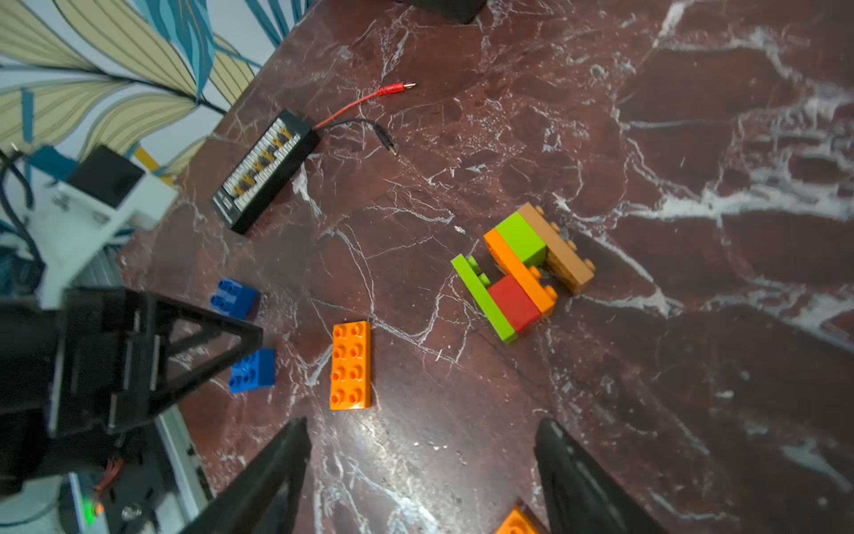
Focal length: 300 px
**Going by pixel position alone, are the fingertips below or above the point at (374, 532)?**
above

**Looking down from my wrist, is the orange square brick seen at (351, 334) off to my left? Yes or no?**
yes

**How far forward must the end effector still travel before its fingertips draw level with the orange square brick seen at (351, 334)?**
approx. 0.136 m

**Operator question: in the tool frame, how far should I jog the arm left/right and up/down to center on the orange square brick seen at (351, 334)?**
left 0.059 m; down 0.075 m

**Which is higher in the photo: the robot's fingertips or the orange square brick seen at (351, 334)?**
the orange square brick seen at (351, 334)

